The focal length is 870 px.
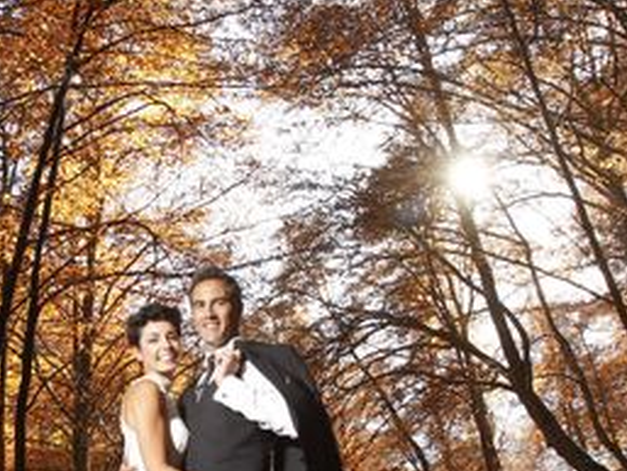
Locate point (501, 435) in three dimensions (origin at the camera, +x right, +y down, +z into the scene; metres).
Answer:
(4.22, 4.62, 20.24)

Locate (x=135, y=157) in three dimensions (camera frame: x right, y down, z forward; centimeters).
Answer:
(-305, -130, 1479)

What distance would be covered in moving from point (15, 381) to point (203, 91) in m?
8.75

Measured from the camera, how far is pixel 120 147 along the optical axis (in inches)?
566

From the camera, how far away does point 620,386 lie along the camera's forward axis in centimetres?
2978

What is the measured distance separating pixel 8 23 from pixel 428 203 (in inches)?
283

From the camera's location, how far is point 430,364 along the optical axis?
16500 mm

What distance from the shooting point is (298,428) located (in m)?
3.59

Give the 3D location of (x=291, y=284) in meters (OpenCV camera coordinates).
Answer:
(-0.37, 0.78, 13.60)

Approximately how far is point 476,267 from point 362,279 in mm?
2459

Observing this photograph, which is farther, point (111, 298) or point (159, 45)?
point (111, 298)

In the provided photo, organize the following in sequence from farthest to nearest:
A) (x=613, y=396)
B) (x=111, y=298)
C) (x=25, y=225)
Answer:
1. (x=613, y=396)
2. (x=111, y=298)
3. (x=25, y=225)

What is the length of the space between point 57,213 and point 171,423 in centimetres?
1100

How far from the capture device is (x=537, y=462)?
4256 cm

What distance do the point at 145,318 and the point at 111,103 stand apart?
8.62 m

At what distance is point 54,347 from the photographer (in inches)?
631

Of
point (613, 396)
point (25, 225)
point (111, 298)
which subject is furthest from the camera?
point (613, 396)

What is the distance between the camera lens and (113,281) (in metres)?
15.2

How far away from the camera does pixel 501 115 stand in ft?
42.7

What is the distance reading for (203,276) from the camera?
12.4ft

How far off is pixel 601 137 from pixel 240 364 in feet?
33.3

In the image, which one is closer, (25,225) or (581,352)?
(25,225)
